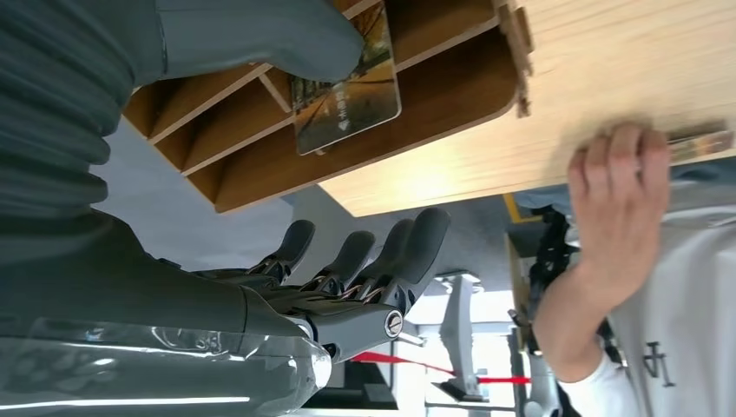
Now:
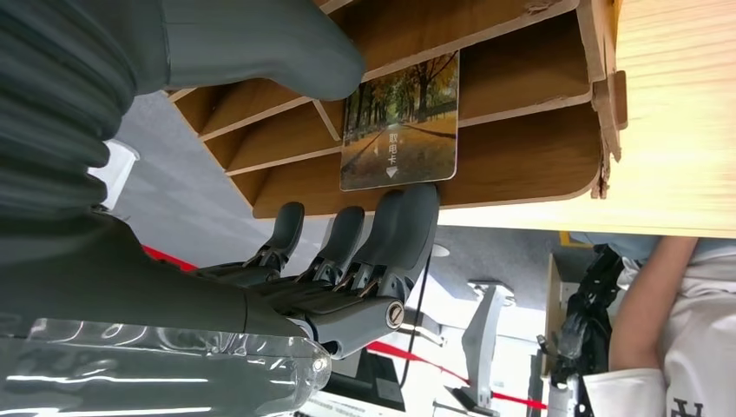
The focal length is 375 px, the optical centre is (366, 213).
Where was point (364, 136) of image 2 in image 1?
[313, 101]
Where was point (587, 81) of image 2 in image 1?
[492, 8]
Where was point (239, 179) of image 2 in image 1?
[196, 179]
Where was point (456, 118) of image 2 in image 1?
[392, 65]
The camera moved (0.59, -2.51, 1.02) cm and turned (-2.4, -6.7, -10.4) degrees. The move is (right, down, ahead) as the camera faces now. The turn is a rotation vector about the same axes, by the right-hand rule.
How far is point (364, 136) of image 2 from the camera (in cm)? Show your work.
In image 1: (313, 101)
Lens distortion: small
Without the rotation = (313, 101) rotated by (2.4, 6.7, 10.4) degrees = (379, 81)
Parallax in y = 81 − 136 = -55 px
Pixels from centre = 81 − 213 = -132 px
Depth = (focal length × move down − pixels from centre × move ahead) / parallax = (375 × (-2.51) − (-132) × 1.02) / (-55) = (-941.25 − (-134.64)) / (-55) = -806.61 / (-55) = 14.7 cm
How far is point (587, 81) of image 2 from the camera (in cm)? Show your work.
In image 1: (492, 8)
Lens distortion: small
Without the rotation = (492, 8) rotated by (2.4, 6.7, 10.4) degrees = (587, 8)
Parallax in y = 8 − 81 = -73 px
Pixels from centre = 8 − 213 = -205 px
Depth = (focal length × move down − pixels from centre × move ahead) / parallax = (375 × (-2.51) − (-205) × 1.02) / (-73) = (-941.25 − (-209.1)) / (-73) = -732.15 / (-73) = 10.0 cm
